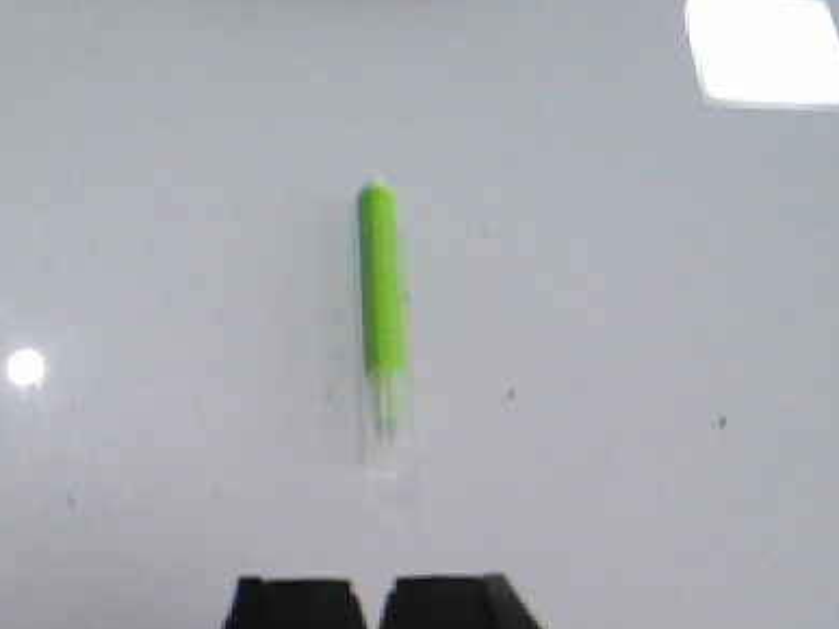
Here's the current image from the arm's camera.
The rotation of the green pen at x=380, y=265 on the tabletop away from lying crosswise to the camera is 87 degrees.
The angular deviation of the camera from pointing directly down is 35 degrees.
